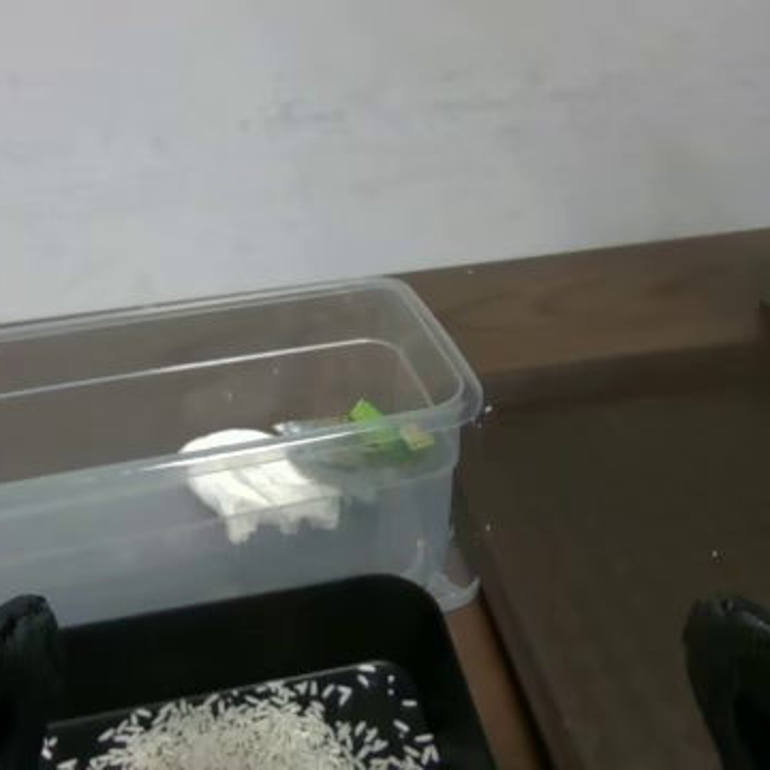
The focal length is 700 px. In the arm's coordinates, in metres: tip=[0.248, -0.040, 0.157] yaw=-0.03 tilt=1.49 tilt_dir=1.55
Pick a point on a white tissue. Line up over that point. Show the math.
White tissue: pixel (259, 493)
Spot straight below the gripper: below the picture
Error right in the picture ≈ -0.043 m
Error up in the picture ≈ 0.137 m
Picture right, in the arm's axes = (cos(yaw), sin(yaw)) = (cos(-0.03), sin(-0.03)) = (1.000, -0.030)
Picture up, in the arm's axes = (-sin(yaw), cos(yaw)) = (0.030, 1.000)
Move = error right × picture right + error up × picture up = -0.043 × (1.000, -0.030) + 0.137 × (0.030, 1.000) = (-0.039, 0.138) m
Target = tip + move = (0.248, -0.040) + (-0.039, 0.138) = (0.209, 0.098) m
Distance to move = √((-0.039)² + 0.138²) = 0.143 m
Already lined up (within 0.02 m)? 0.143 ≥ 0.02, so no
